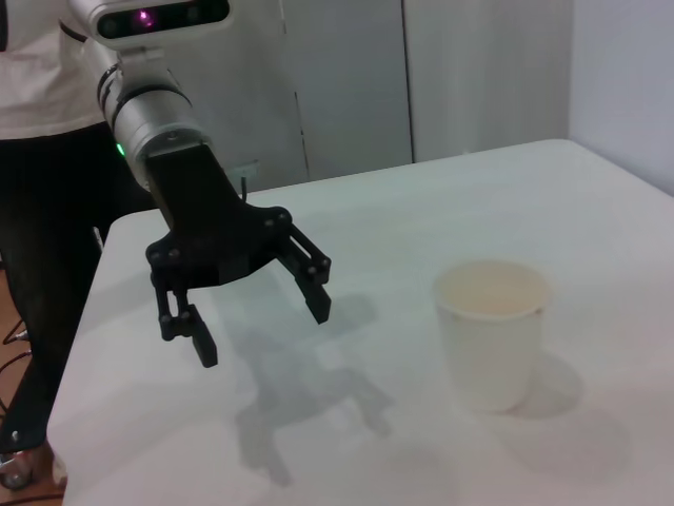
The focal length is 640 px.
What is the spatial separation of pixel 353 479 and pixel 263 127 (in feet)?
5.867

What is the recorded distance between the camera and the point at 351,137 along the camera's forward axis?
2.108m

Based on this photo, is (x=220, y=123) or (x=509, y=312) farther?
(x=220, y=123)

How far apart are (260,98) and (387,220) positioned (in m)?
1.433

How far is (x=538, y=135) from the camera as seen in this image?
40.11 inches

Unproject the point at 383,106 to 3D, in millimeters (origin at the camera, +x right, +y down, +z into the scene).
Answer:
(128, -477, 2061)

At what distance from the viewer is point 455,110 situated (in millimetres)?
1495

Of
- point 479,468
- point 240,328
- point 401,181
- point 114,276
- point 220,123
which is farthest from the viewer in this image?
point 220,123

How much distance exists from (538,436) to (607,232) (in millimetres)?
300

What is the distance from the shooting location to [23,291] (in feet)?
4.870

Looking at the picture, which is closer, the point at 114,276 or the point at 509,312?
the point at 509,312

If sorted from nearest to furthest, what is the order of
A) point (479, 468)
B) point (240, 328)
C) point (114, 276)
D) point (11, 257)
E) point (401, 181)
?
point (479, 468), point (240, 328), point (114, 276), point (401, 181), point (11, 257)

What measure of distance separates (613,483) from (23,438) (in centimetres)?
140.0

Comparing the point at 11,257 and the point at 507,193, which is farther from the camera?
the point at 11,257

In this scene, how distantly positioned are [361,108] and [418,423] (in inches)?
68.22

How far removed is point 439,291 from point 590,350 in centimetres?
13.9

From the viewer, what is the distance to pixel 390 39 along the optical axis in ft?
6.442

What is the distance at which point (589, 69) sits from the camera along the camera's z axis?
2.661 ft

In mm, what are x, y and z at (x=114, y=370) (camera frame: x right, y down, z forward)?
(-182, 92, 509)

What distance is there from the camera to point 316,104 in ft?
6.714

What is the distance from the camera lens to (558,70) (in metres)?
0.914

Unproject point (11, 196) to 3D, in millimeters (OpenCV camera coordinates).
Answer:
(-701, -122, 1355)

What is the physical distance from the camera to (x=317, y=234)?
69.0 cm
